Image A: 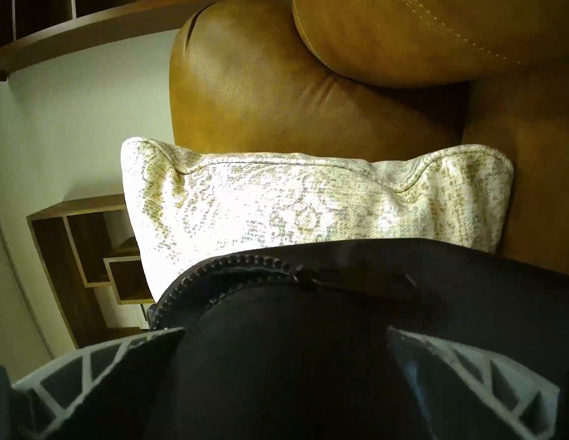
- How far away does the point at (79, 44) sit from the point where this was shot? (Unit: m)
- approximately 1.31 meters
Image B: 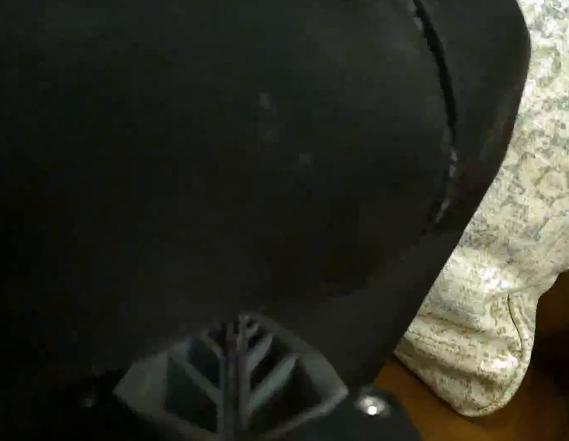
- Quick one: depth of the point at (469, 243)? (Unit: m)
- approximately 0.24 meters
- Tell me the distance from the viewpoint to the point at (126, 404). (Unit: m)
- approximately 0.07 meters
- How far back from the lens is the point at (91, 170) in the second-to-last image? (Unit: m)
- approximately 1.58 meters
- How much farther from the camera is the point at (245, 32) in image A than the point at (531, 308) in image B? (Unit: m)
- 0.19 meters
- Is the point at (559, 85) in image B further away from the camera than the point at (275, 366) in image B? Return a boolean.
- true
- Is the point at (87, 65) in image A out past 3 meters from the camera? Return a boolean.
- false
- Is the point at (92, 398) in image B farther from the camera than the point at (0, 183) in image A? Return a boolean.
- false
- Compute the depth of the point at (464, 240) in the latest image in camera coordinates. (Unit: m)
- approximately 0.24 meters
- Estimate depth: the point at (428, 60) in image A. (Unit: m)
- approximately 0.23 meters
